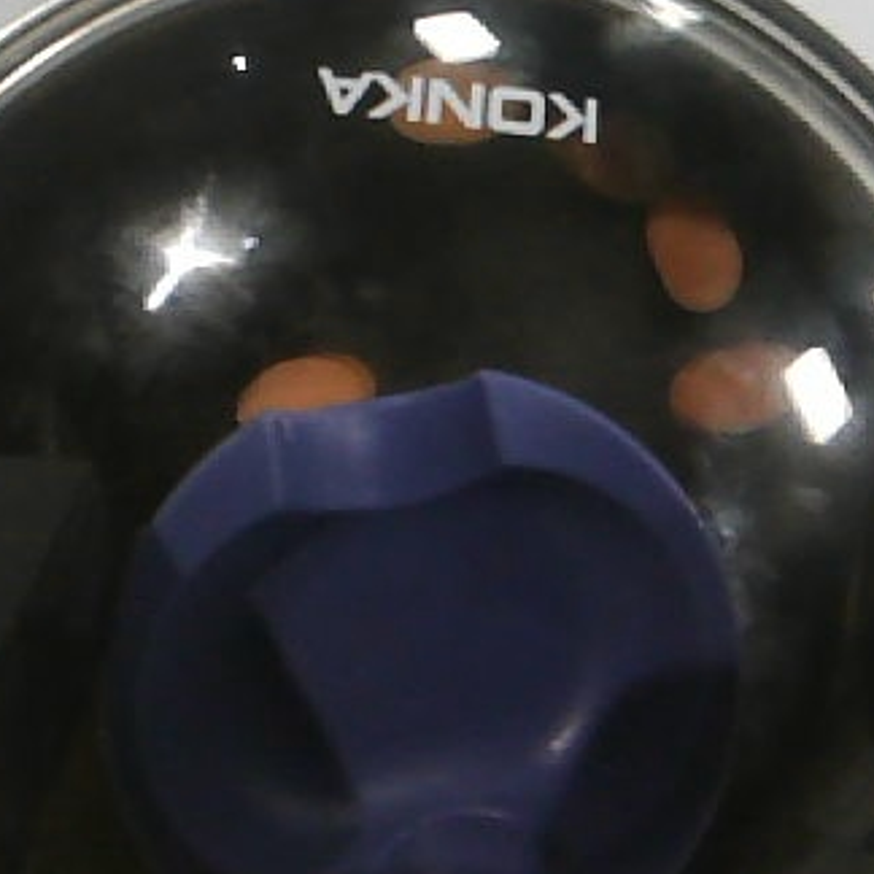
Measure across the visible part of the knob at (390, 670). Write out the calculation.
Real size ≈ 4.5 cm
Opposite edges: (108, 690), (740, 647)
Apparent size = √((740 − 108)² + (690 − 647)²) = 633 px
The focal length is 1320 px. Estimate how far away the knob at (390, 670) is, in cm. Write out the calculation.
Depth = focal length × real size / apparent size = 1320 × 4.5 / 633 = 9.4 cm
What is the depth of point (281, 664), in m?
0.09
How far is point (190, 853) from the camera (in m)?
0.09
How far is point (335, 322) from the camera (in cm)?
16.4
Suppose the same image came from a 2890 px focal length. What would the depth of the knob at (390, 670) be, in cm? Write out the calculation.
Depth = focal length × real size / apparent size = 2890 × 4.5 / 633 = 20.5 cm
